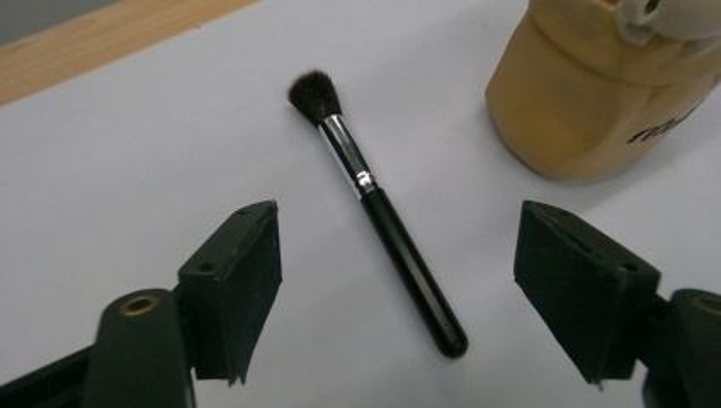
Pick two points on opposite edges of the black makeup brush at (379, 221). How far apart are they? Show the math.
True span: about 14.4 cm
Opposite edges: (303, 77), (451, 356)
Span in pixels = sqrt((451 - 303)^2 + (356 - 77)^2) = 316 px
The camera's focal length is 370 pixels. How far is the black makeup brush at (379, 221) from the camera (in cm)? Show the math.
Distance = focal length * true span / span in pixels = 370 * 14.4 / 316 = 16.9 cm
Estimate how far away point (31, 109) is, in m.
0.223
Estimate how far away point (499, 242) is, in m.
0.159
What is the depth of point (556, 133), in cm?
14.4
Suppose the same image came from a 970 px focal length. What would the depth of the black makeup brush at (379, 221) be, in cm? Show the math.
Distance = focal length * true span / span in pixels = 970 * 14.4 / 316 = 44.2 cm
